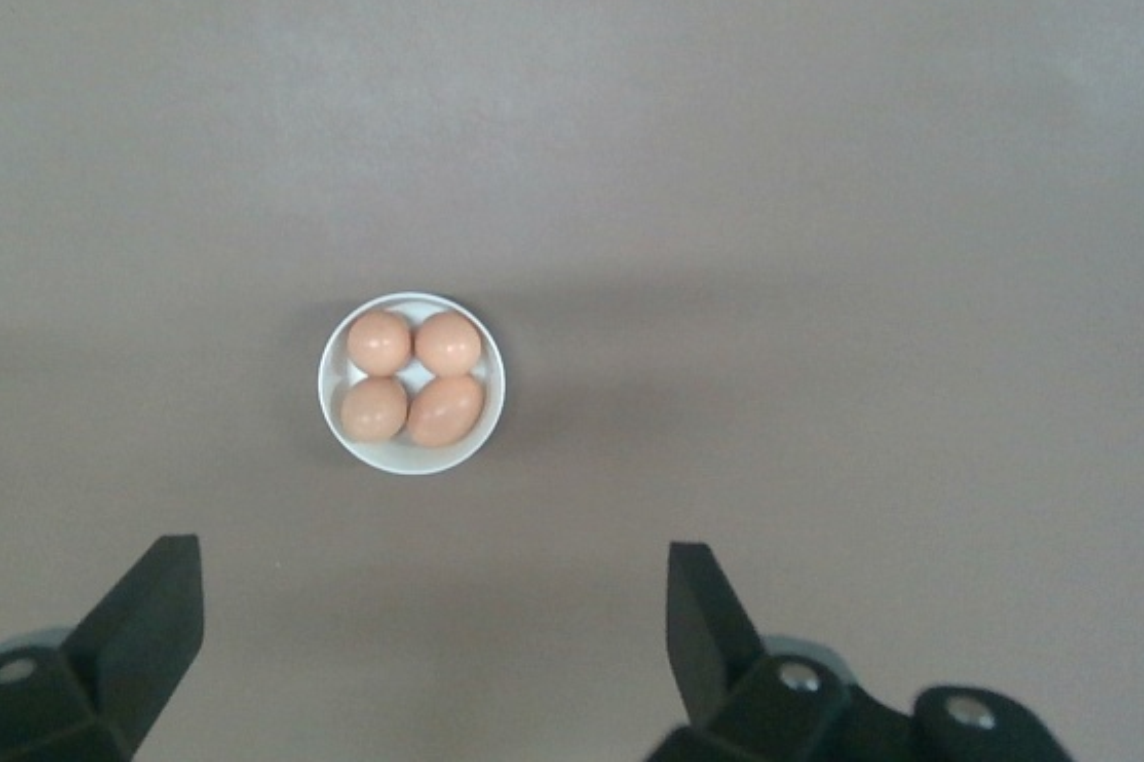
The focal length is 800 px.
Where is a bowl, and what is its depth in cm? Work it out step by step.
Pixel: (395, 454)
Opposite edges: (319, 383), (504, 383)
Apparent size = 504 - 319 = 185 px
Real size ≈ 12.0 cm
Distance = focal length × real size / apparent size = 800 × 12.0 / 185 = 51.9 cm
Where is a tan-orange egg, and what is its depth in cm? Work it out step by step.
Pixel: (450, 346)
Opposite edges: (415, 344), (481, 344)
Apparent size = 481 - 415 = 66 px
Real size ≈ 4.2 cm
Distance = focal length × real size / apparent size = 800 × 4.2 / 66 = 50.9 cm
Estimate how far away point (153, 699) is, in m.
0.128
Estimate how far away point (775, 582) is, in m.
0.577
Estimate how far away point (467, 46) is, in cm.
52.5
